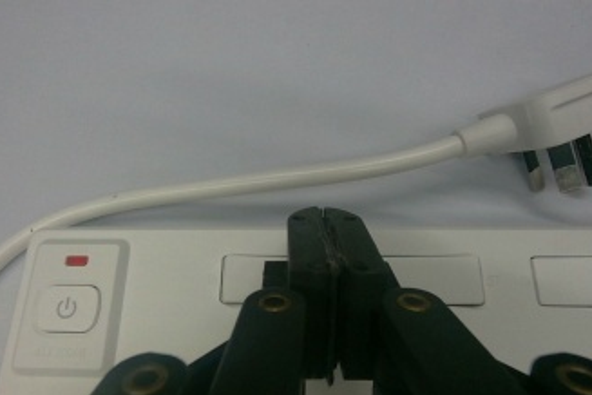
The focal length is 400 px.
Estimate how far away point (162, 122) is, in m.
0.162
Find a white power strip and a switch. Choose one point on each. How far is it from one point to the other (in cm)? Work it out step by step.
White power strip: pixel (551, 290), depth ≈ 10.7 cm
Switch: pixel (67, 305), depth ≈ 11.3 cm
Difference across the image ≈ 13.5 cm
Depth difference = 11.3 - 10.7 = 0.6 cm
Total distance = sqrt(difference across the image^2 + depth difference^2) = sqrt(13.5^2 + 0.6^2) = 13.5 cm
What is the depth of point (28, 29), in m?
0.183
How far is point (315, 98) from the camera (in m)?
0.161
